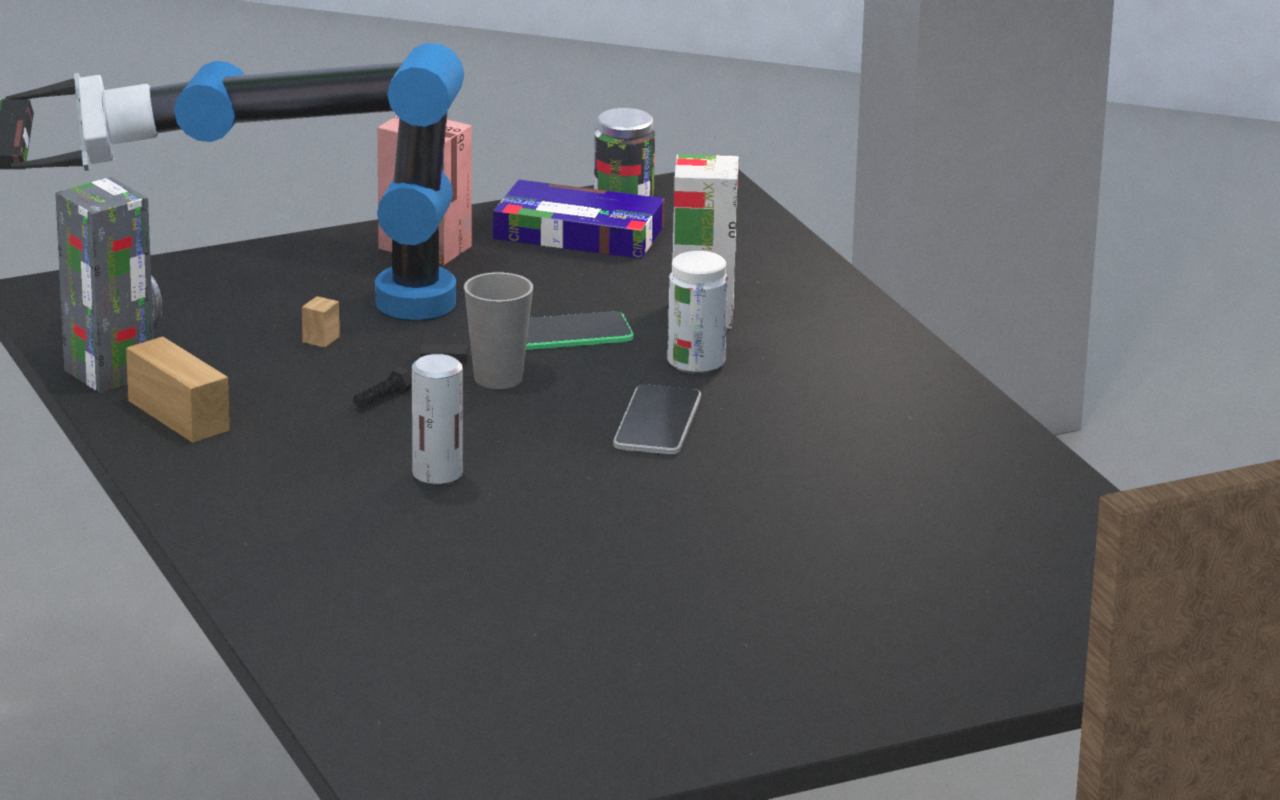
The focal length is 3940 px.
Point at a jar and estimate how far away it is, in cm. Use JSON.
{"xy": [625, 152], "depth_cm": 481.9}
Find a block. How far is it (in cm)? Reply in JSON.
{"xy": [320, 321], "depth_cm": 449.1}
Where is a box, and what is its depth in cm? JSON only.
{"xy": [103, 279], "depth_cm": 433.3}
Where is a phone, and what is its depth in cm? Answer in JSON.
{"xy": [657, 419], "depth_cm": 433.7}
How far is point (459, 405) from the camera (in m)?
4.174
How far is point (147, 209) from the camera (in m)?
4.338
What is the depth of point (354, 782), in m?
3.666
